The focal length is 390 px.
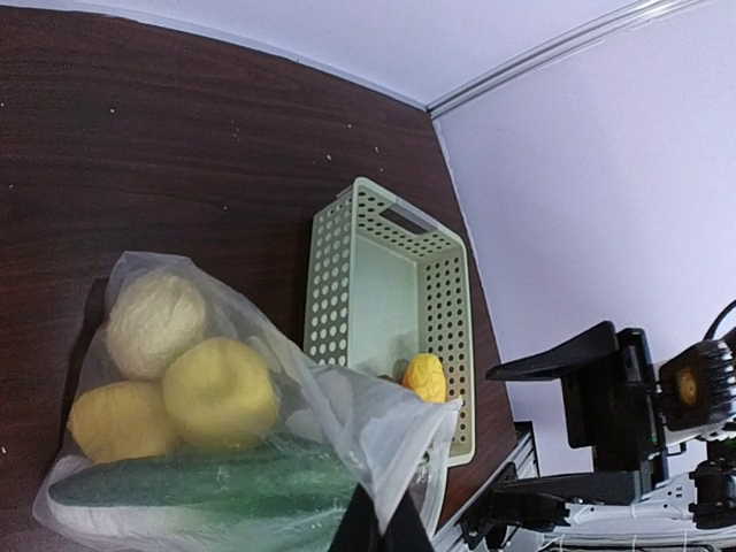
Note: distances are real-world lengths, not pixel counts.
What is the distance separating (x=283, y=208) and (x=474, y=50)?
487 mm

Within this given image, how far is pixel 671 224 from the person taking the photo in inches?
20.99

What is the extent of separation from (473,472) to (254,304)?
445 mm

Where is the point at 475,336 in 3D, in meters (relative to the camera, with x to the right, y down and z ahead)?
(0.175, 0.087, 0.673)

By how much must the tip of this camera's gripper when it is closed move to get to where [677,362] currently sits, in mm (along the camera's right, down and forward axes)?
(145, -16, 54)

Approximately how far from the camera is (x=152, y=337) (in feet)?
0.698

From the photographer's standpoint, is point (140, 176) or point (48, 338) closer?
point (48, 338)

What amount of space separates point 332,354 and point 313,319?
0.053 metres

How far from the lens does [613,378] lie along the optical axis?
8.11 inches

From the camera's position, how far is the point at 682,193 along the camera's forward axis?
0.513 metres

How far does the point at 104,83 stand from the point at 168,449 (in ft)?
1.107

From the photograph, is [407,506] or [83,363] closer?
[407,506]

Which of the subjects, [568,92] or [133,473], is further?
[568,92]

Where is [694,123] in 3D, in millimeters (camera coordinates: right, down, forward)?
(555, -287, 479)

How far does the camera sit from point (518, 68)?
0.659 m

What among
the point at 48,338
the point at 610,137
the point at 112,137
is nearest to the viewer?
the point at 48,338

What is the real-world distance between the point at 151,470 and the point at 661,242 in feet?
2.455

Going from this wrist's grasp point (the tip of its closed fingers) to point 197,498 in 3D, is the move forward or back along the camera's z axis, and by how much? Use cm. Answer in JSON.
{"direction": "forward", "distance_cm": 7.7}

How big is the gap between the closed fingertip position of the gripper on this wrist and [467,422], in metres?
0.392

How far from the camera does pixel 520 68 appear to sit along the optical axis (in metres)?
0.657

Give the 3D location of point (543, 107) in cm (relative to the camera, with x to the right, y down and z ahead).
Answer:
(32.7, -35.5, 66.0)

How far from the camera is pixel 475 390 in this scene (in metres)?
0.624

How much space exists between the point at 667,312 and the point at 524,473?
16.75 inches

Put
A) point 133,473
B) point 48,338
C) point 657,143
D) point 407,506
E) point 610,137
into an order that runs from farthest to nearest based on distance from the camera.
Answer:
point 610,137 > point 657,143 > point 48,338 > point 133,473 > point 407,506

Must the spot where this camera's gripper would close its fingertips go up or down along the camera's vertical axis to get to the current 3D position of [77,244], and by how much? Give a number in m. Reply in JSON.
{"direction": "up", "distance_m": 0.088}

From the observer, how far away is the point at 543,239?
690 mm

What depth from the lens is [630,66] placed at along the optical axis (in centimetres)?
53.6
